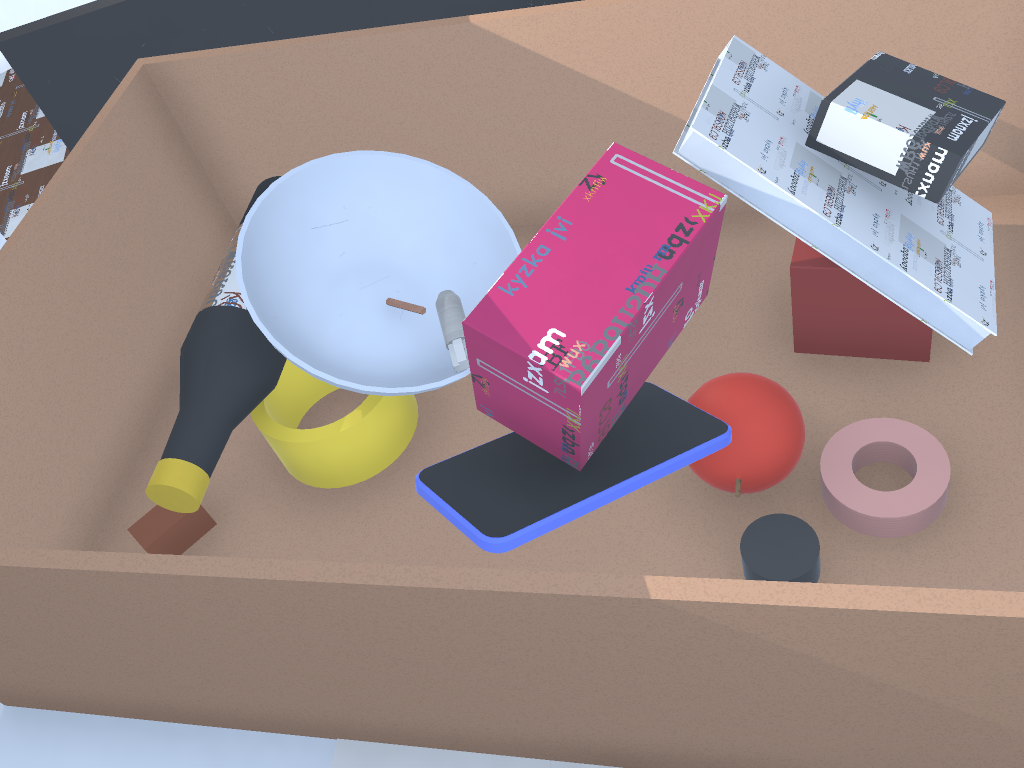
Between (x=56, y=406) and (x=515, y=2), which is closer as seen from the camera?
(x=56, y=406)

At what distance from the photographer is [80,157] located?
641 mm

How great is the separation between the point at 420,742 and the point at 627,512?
0.166 metres

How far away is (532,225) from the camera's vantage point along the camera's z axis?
750 mm

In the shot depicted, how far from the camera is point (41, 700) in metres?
0.567

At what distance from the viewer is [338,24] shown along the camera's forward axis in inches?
35.79

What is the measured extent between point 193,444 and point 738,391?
29.8cm

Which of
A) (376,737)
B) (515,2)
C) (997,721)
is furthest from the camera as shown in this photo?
(515,2)

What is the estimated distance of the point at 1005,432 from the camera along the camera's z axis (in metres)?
0.542

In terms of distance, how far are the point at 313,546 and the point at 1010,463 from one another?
392 millimetres

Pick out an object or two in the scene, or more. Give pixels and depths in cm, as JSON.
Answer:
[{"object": "cylinder", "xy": [780, 550], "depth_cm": 50.6}, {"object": "bowl", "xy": [365, 257], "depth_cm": 61.9}]

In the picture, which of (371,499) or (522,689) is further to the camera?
(371,499)

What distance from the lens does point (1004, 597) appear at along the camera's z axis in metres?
0.314

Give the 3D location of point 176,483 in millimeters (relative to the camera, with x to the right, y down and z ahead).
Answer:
(-181, 54, 545)

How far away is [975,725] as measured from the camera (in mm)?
373

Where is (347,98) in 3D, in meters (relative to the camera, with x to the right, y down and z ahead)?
(-0.113, -0.196, 0.692)

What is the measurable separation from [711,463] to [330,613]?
21.9 cm

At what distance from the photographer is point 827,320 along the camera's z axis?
582 millimetres
